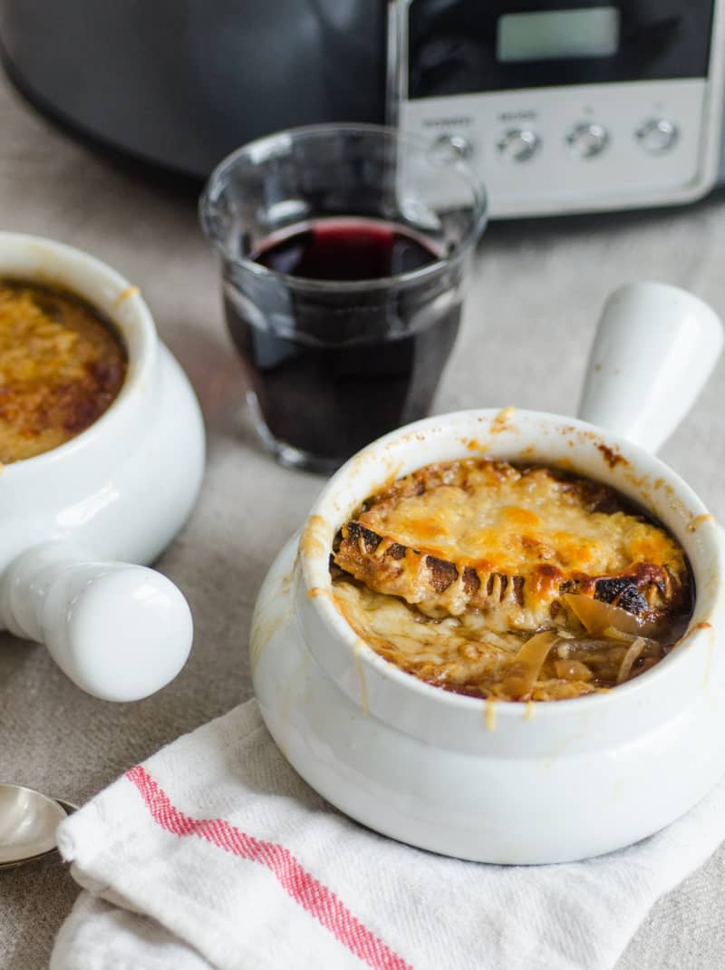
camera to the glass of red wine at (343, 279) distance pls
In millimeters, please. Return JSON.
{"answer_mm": 597}
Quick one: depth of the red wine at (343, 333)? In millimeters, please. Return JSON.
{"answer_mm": 566}
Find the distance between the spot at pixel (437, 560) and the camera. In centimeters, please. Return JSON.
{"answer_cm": 48.1}
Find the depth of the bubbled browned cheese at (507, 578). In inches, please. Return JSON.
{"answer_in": 18.8}
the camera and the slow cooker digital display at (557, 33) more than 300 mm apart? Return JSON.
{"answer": true}
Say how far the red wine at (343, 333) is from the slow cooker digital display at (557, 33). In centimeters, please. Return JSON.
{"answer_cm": 13.3}
